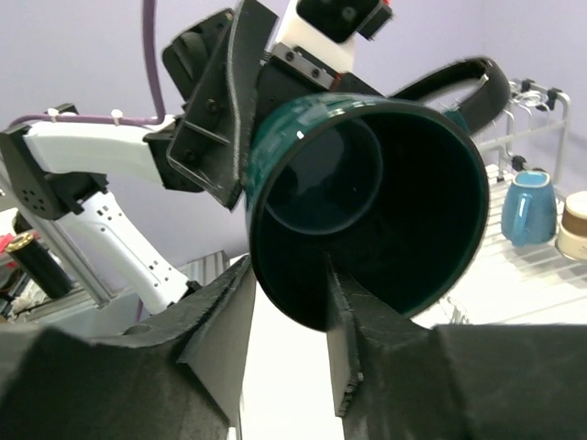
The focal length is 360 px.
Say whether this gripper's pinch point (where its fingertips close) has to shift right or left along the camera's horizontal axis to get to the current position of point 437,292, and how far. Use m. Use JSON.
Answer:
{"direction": "right", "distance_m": 0.061}

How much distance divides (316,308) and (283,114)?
8.2 centimetres

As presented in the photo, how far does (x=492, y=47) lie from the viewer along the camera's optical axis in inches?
29.92

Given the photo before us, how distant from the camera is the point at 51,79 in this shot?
0.641 metres

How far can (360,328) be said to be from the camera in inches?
2.91

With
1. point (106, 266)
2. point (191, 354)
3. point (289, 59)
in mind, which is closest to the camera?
point (191, 354)

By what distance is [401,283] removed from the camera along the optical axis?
0.521ft

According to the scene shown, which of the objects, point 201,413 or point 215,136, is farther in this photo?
point 215,136

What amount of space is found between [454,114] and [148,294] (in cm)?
50.2

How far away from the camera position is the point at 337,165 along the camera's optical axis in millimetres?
190

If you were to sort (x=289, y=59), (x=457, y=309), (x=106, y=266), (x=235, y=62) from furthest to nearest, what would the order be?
(x=106, y=266) → (x=457, y=309) → (x=289, y=59) → (x=235, y=62)

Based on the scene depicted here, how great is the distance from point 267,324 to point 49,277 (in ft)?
1.933

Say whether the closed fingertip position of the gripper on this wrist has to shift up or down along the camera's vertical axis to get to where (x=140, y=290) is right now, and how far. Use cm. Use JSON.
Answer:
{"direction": "down", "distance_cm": 8.6}

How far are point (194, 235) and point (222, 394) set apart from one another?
2.649 feet

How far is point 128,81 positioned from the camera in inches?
26.39

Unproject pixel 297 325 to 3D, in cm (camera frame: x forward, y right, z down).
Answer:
(65.0, -0.5, 19.4)

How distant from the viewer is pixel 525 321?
53.8 centimetres

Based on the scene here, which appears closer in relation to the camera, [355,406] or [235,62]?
[355,406]

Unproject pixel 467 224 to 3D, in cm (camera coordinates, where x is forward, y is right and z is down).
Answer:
(14.0, 6.5, 0.2)

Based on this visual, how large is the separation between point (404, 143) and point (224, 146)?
0.086m

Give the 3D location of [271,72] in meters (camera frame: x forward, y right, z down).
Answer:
(0.230, -0.018, -0.093)

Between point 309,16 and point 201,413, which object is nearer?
point 201,413

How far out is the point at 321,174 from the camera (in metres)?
0.190

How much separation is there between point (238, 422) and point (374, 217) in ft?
1.493

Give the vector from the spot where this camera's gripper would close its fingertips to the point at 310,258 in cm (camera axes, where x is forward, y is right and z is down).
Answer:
(2.9, 1.0, 0.1)

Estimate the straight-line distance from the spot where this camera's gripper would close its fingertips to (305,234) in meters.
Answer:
0.045

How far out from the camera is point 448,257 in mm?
147
